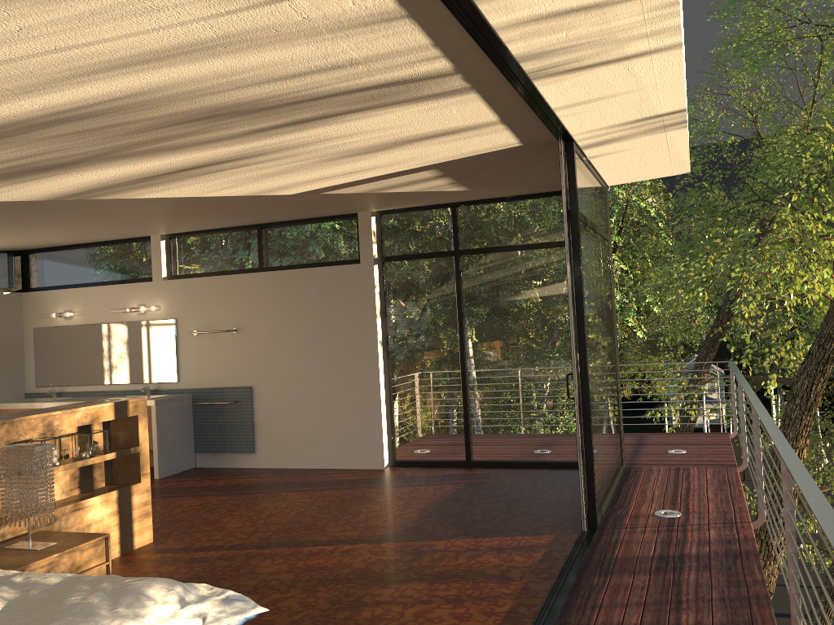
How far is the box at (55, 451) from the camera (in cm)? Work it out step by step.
Edges: (30, 439), (59, 465)
Physical size ≈ 22.8 cm
Size in the image = sqrt((59 - 30)^2 + (465 - 439)^2) = 39 px
Focal length ≈ 720 px
Depth = focal length * physical size / size in the image = 720 * 22.8 / 39 = 420.9 cm
